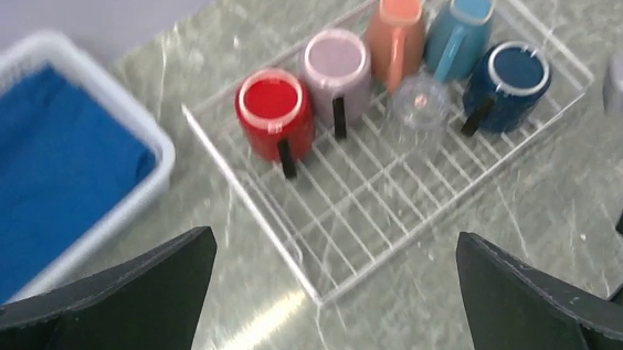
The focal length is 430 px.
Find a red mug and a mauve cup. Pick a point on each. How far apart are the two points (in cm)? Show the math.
Red mug: pixel (273, 105), depth ≈ 47.7 cm
Mauve cup: pixel (335, 63), depth ≈ 49.5 cm
Difference across the image ≈ 8.5 cm
Depth difference = 49.5 − 47.7 = 1.8 cm
Total distance = √(difference across the image² + depth difference²) = √(8.5² + 1.8²) = 8.7 cm
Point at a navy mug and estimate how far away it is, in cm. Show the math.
Location: (511, 77)
Opposite edges: (466, 135), (535, 48)
Size in pixels = √((535 − 466)² + (135 − 48)²) = 111 px
Actual size ≈ 12.8 cm
Depth = focal length × actual size / size in pixels = 430 × 12.8 / 111 = 49.6 cm
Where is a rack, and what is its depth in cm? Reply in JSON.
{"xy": [361, 199], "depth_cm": 58.2}
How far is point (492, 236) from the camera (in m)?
0.569
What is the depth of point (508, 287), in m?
0.100
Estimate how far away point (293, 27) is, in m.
0.666
